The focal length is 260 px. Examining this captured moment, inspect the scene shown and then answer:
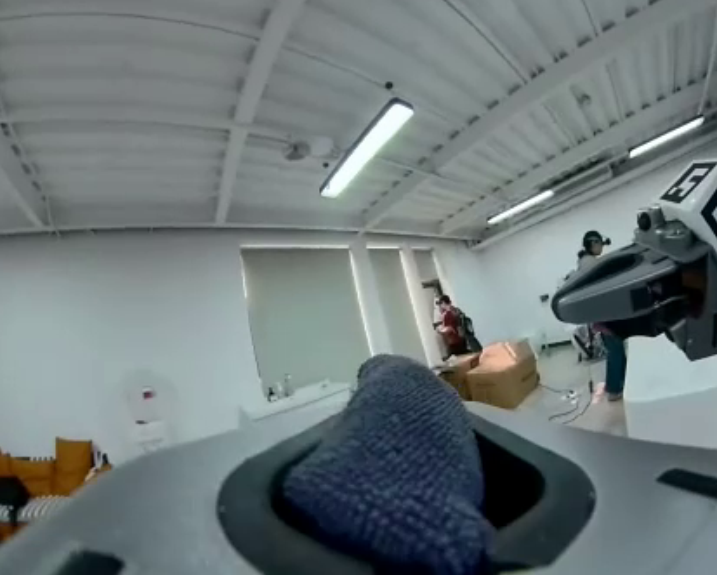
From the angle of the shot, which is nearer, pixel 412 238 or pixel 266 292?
pixel 266 292

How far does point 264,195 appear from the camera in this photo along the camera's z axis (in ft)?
8.69

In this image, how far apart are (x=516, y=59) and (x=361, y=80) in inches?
46.76

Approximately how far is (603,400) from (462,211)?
3382 millimetres

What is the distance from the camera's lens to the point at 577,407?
1.85 meters

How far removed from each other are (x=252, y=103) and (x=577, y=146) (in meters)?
3.69

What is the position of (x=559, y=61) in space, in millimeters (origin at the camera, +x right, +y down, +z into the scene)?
(1506, -1784, 1255)

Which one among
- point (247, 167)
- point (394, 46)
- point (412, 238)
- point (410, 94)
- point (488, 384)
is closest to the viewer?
point (394, 46)

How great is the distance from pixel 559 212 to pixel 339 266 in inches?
154.29

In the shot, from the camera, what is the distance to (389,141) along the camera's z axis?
2194mm

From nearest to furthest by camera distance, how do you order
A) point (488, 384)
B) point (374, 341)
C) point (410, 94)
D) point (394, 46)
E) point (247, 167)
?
point (394, 46)
point (410, 94)
point (247, 167)
point (488, 384)
point (374, 341)

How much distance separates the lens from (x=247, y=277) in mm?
2919

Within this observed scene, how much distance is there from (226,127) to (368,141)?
37.92 inches

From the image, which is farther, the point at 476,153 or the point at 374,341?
the point at 374,341

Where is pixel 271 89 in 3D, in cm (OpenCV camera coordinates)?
(-61.4, -128.5, 146.0)

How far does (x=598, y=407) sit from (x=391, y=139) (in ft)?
10.27

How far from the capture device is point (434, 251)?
15.156 feet

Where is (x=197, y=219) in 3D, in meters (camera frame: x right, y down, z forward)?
(-1.709, -0.685, 2.551)

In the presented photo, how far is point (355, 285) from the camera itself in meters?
3.69

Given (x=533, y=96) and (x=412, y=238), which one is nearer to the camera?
(x=533, y=96)

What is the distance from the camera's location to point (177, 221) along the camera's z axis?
2450mm

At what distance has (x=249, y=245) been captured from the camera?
3.00 meters

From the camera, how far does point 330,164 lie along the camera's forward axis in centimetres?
237.4
